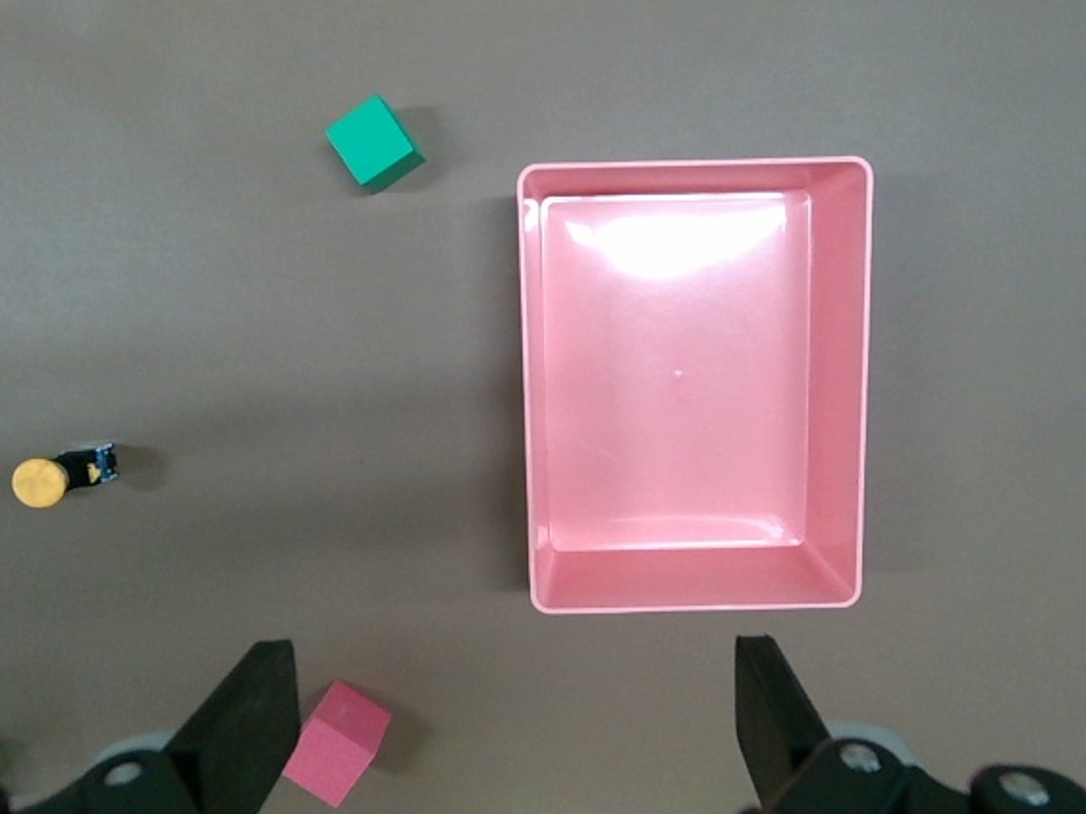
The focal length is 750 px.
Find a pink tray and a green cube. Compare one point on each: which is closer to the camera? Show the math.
Pink tray: at (697, 292), depth ≈ 61.1 cm
Green cube: at (371, 141), depth ≈ 55.5 cm
Comparison: 55.5 < 61.1
Closer: green cube
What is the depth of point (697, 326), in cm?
61.5
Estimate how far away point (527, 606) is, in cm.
65.3
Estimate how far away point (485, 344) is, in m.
0.622
